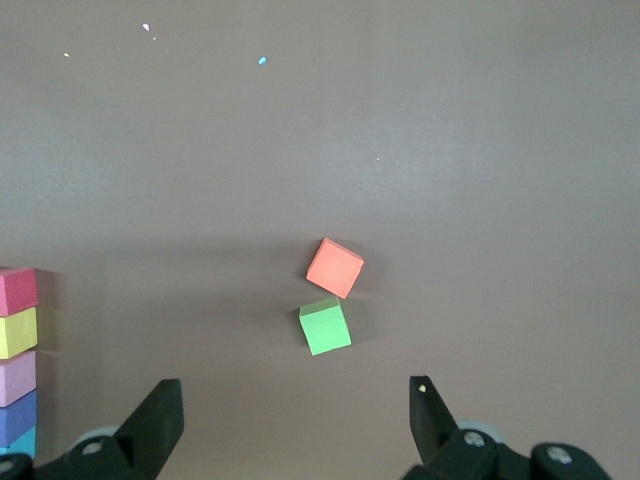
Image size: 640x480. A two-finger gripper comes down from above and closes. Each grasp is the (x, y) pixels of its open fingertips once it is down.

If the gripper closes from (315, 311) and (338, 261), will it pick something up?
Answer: No

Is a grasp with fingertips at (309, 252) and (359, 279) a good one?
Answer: Yes

